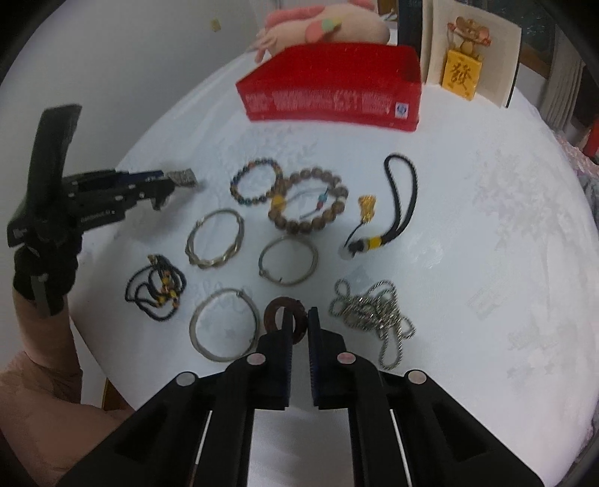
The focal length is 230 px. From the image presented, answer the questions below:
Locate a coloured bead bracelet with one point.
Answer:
(257, 182)

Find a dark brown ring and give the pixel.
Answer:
(279, 318)

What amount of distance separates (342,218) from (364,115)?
152 mm

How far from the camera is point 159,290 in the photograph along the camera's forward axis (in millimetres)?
204

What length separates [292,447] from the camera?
0.395ft

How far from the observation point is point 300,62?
360 millimetres

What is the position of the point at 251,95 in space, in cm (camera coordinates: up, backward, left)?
(22.1, -25.7, 6.5)

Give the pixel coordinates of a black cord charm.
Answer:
[397,202]

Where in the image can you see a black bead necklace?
[155,294]

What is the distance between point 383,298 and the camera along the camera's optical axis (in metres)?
0.157

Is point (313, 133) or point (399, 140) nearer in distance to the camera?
point (399, 140)

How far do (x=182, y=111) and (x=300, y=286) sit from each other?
1.733ft

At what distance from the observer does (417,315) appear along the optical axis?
146 millimetres

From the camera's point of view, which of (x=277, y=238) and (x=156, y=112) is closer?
(x=277, y=238)

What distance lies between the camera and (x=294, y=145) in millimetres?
253

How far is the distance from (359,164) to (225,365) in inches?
8.84

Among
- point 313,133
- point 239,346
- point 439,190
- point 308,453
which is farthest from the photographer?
point 313,133

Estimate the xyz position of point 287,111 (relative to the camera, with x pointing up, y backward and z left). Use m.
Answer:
(0.197, -0.269, 0.015)

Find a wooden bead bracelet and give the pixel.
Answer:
(309, 200)

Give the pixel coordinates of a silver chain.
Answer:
(374, 315)

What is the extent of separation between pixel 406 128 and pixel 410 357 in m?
0.250

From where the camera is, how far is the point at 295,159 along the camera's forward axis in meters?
0.240

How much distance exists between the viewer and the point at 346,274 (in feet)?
0.563
